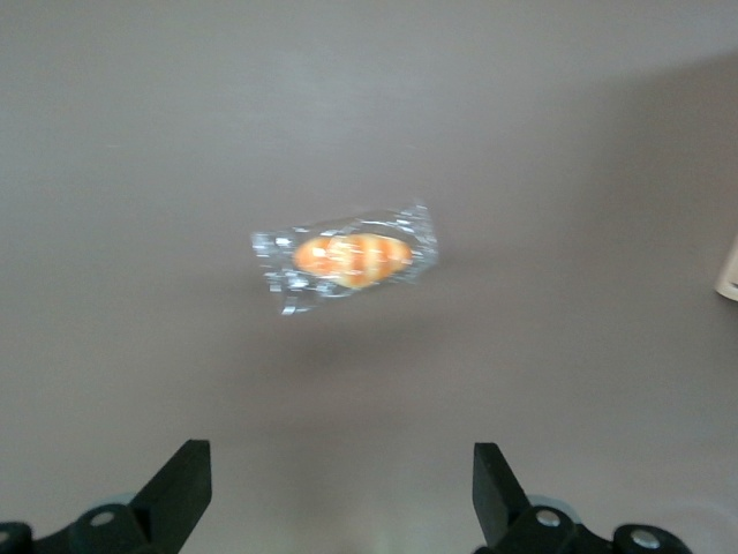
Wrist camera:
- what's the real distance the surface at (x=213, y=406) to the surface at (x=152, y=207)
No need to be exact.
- 0.26 meters
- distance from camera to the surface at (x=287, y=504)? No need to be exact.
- 0.61 meters
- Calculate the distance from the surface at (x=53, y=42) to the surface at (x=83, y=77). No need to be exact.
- 0.04 meters
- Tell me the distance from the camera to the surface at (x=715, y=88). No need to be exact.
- 0.52 meters
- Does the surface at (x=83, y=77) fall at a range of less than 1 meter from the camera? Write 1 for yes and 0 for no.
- 1
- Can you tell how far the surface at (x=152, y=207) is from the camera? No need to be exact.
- 0.51 meters
